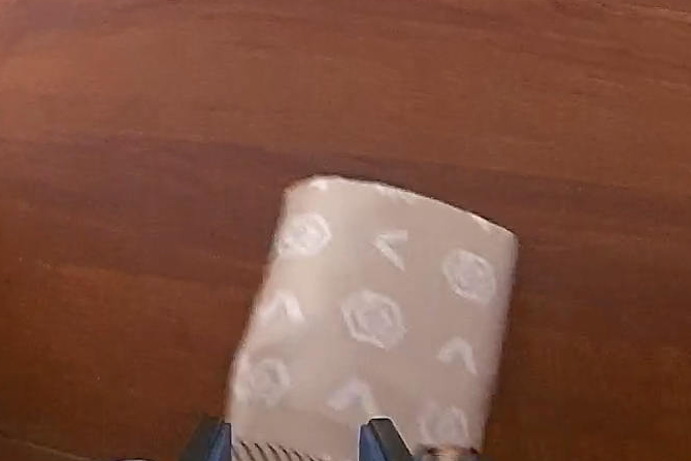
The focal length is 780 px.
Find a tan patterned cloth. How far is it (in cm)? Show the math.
Location: (379, 311)
Edges: (232, 368), (484, 423)
Size in the image = sqrt((484 - 232)**2 + (423 - 368)**2) = 258 px
True size ~ 8.0 cm
Depth = focal length * true size / size in the image = 780 * 8.0 / 258 = 24.2 cm
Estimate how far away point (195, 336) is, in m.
0.273
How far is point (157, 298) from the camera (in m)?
0.283
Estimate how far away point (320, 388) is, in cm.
22.2
